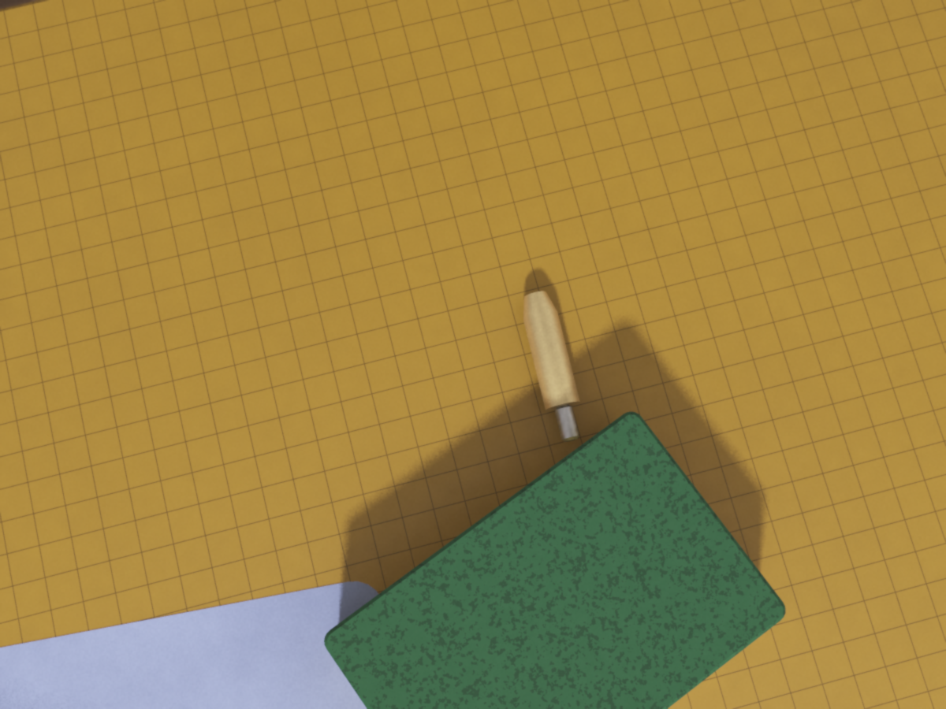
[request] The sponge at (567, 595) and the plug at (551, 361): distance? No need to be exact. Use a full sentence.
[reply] A string stretched from the sponge at (567, 595) to the plug at (551, 361) would measure 7 centimetres.
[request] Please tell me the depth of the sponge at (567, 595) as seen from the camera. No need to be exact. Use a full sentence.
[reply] The scene depth at the sponge at (567, 595) is 30 centimetres.
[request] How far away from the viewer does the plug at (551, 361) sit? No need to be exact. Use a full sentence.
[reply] Along the camera's viewing axis, the plug at (551, 361) is 33 centimetres out.
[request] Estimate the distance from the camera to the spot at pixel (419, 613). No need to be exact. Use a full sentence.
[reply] The scene depth at the spot at pixel (419, 613) is 30 centimetres.
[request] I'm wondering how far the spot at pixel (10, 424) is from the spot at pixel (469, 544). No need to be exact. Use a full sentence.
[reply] Going straight from the spot at pixel (469, 544) to the spot at pixel (10, 424) covers 15 centimetres.
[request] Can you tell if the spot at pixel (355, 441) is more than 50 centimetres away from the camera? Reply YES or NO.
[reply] NO.
